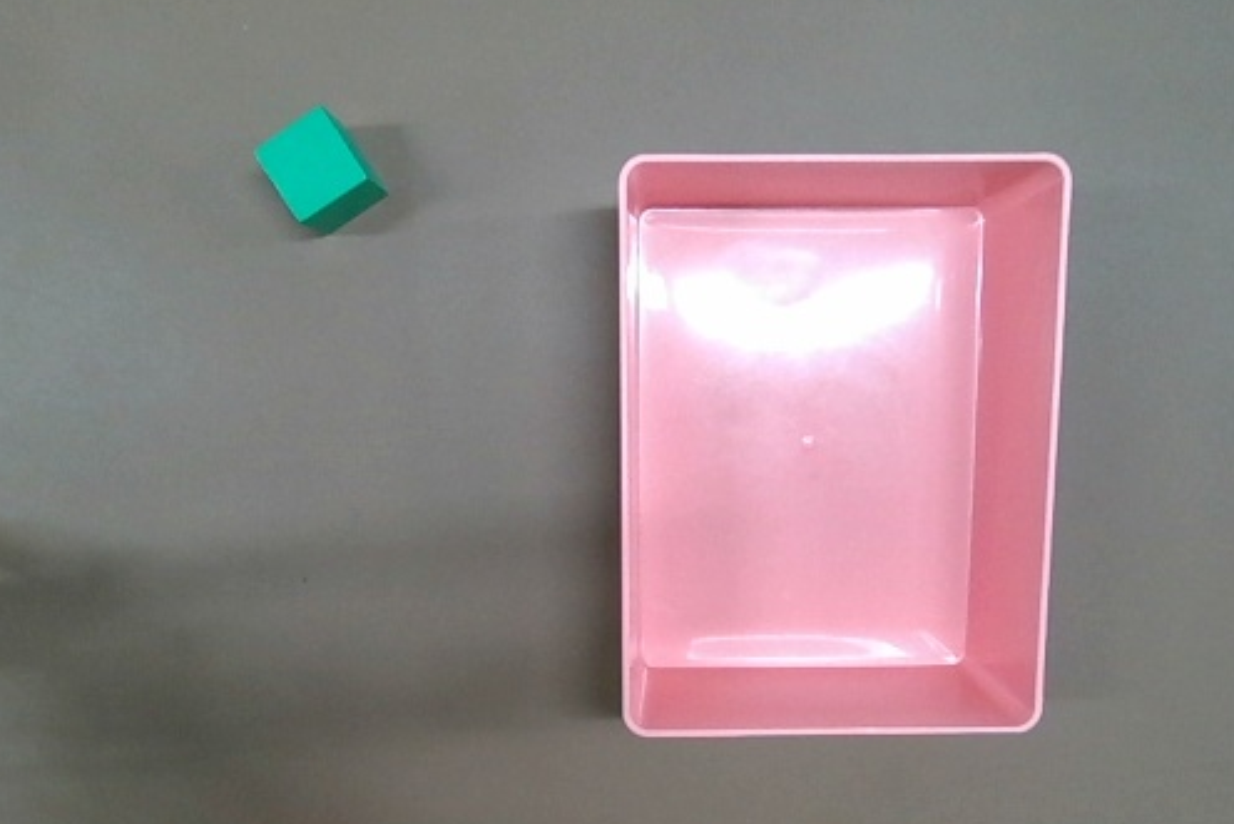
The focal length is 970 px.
Input: The camera is staying still. Which way should the pink bin near (844, 319) move so it's centred from side to side in the photo?
A. right
B. left
Output: B
Input: left or right: which way does the green cube near (314, 163) go to reach the pink bin near (844, 319)?
A. left
B. right
Output: B
Input: Is the green cube near (314, 163) down or up from the pink bin near (844, 319), going by the image?
A. down
B. up
Output: B
Input: Is the 4 centimeters opening of the gripper too small for the green cube near (314, 163)?
A. No
B. Yes
Output: B
